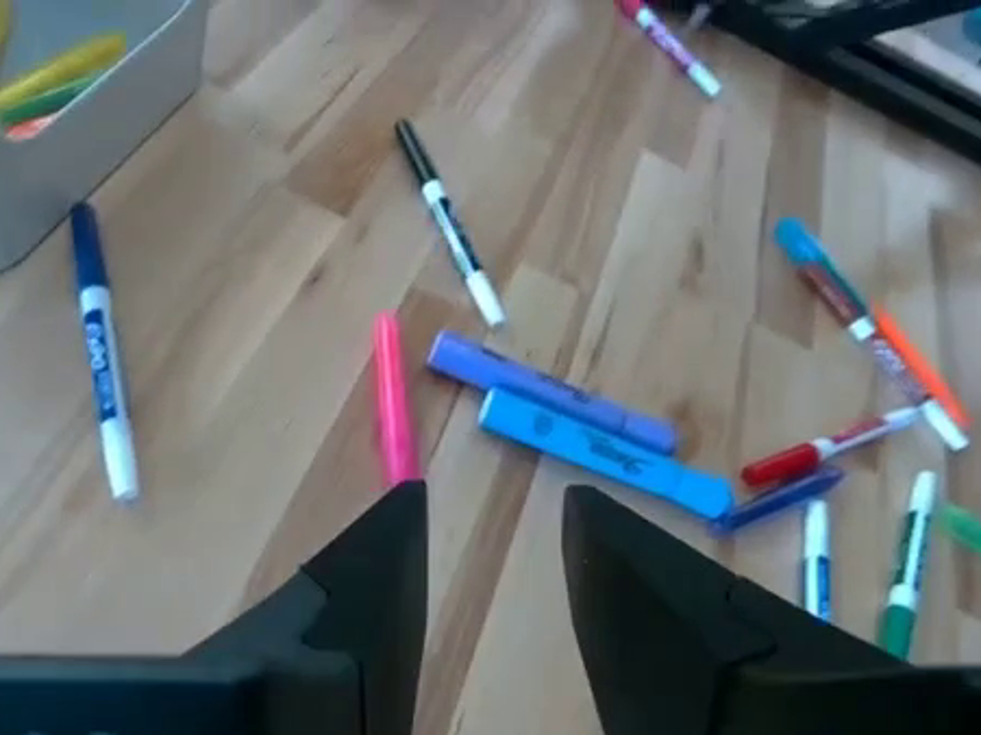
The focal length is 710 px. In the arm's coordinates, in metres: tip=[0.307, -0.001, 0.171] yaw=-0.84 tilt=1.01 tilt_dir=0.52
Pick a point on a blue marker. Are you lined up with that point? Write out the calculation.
Blue marker: pixel (94, 285)
Spot straight below the gripper: (327, 729)
Gap right in the image ≈ -0.113 m
Gap up in the image ≈ 0.154 m
Image right, in the arm's axes = (cos(yaw), sin(yaw)) = (cos(-0.84), sin(-0.84)) = (0.667, -0.745)
Image up, in the arm's axes = (-sin(yaw), cos(yaw)) = (0.745, 0.667)
Move = gap right × image right + gap up × image up = -0.113 × (0.667, -0.745) + 0.154 × (0.745, 0.667) = (0.039, 0.187) m
Target = tip + move = (0.307, -0.001) + (0.039, 0.187) = (0.346, 0.186) m
Length of the move = √(0.039² + 0.187²) = 0.191 m
Lined up (within 0.02 m)? 0.191 ≥ 0.02, so no
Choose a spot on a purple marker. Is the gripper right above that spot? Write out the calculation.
Purple marker: pixel (479, 368)
Spot straight below the gripper: (327, 729)
Gap right in the image ≈ 0.049 m
Gap up in the image ≈ 0.146 m
Image right, in the arm's axes = (cos(yaw), sin(yaw)) = (cos(-0.84), sin(-0.84)) = (0.667, -0.745)
Image up, in the arm's axes = (-sin(yaw), cos(yaw)) = (0.745, 0.667)
Move = gap right × image right + gap up × image up = 0.049 × (0.667, -0.745) + 0.146 × (0.745, 0.667) = (0.141, 0.061) m
Target = tip + move = (0.307, -0.001) + (0.141, 0.061) = (0.448, 0.060) m
Length of the move = √(0.141² + 0.061²) = 0.154 m
Lined up (within 0.02 m)? 0.154 ≥ 0.02, so no
